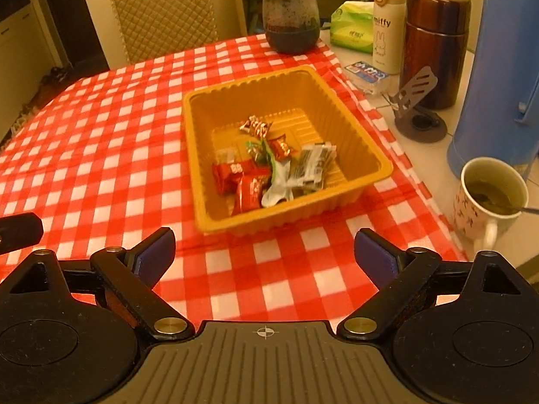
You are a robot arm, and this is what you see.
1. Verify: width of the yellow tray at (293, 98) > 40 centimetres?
No.
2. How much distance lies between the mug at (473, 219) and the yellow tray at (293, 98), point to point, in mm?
341 millimetres.
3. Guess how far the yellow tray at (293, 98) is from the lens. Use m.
0.530 metres.
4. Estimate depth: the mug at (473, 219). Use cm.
28.1 centimetres.
